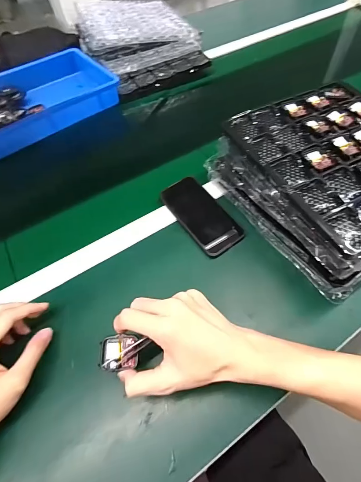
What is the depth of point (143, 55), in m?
0.74
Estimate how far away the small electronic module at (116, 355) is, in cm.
33.1
